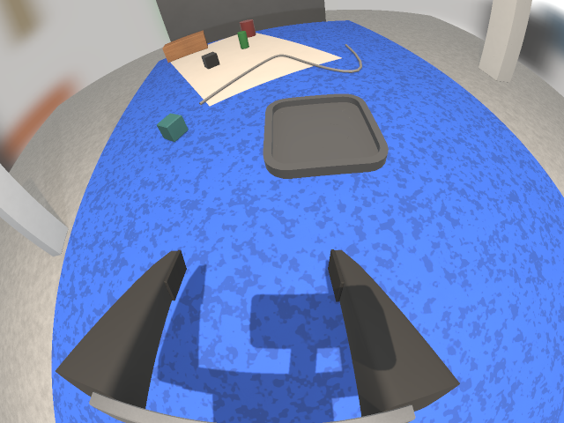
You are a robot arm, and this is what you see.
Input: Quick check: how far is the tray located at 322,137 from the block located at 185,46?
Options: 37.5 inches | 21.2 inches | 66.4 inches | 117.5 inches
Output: 21.2 inches
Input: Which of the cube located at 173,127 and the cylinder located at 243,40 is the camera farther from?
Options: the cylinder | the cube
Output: the cylinder
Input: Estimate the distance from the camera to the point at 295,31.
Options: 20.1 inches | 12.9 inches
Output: 20.1 inches
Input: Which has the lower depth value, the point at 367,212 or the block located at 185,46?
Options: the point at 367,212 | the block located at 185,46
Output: the point at 367,212
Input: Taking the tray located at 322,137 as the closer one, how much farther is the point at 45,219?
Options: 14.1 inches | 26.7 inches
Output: 26.7 inches
